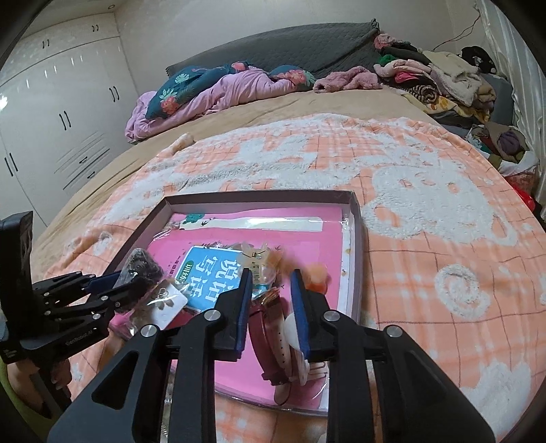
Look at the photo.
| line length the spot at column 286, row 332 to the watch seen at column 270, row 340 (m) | 0.015 |
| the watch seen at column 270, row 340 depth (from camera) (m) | 0.135 |
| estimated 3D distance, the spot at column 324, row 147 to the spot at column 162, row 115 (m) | 1.340 |
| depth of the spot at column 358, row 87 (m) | 0.989 |
